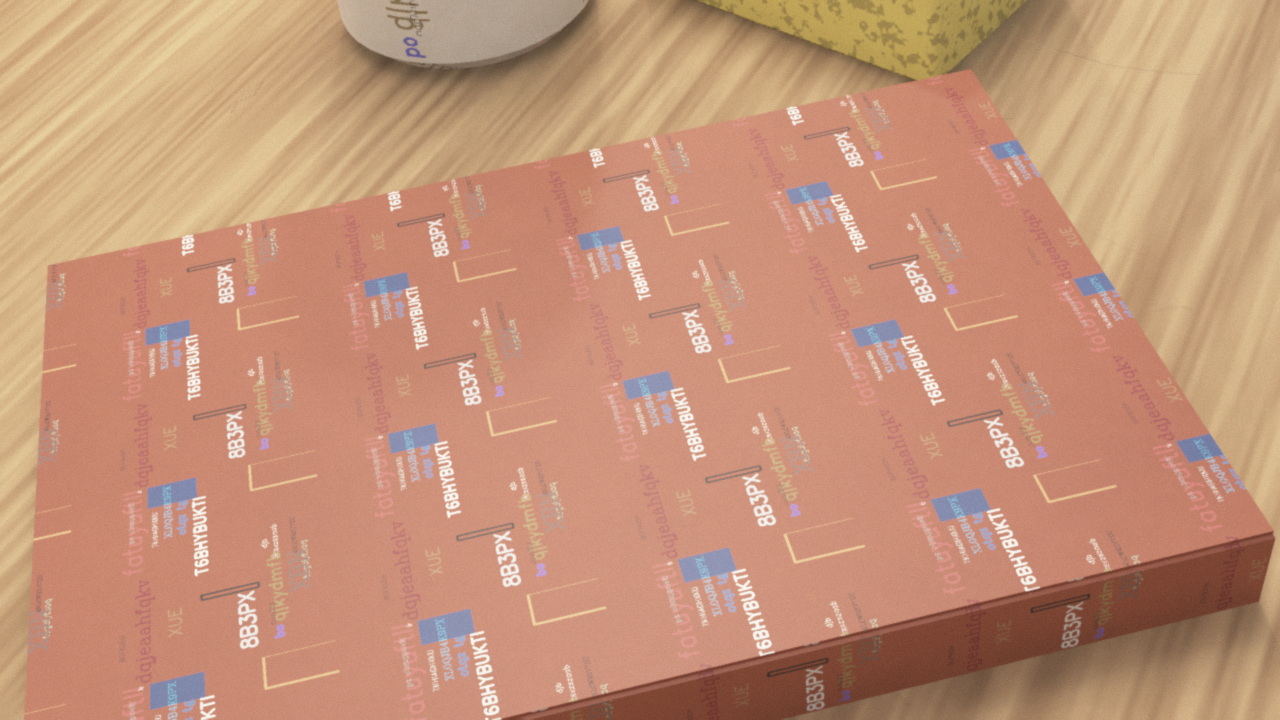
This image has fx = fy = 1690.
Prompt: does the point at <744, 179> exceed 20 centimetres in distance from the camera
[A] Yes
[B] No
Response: [A] Yes

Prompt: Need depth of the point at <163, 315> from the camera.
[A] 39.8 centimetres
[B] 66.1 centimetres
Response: [A] 39.8 centimetres

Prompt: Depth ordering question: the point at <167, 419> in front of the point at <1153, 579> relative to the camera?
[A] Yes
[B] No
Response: [B] No

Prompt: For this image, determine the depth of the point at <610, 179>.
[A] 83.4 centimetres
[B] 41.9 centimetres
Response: [B] 41.9 centimetres

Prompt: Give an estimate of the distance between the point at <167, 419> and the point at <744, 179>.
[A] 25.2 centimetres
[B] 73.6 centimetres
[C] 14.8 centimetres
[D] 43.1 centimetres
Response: [C] 14.8 centimetres

